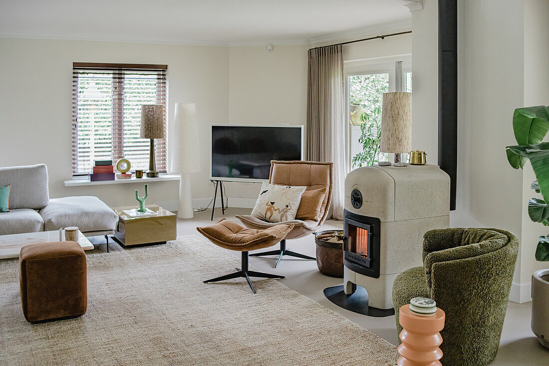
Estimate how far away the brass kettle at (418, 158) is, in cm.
367.2
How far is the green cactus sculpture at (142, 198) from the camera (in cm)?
520.3
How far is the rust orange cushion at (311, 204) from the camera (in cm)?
450.4
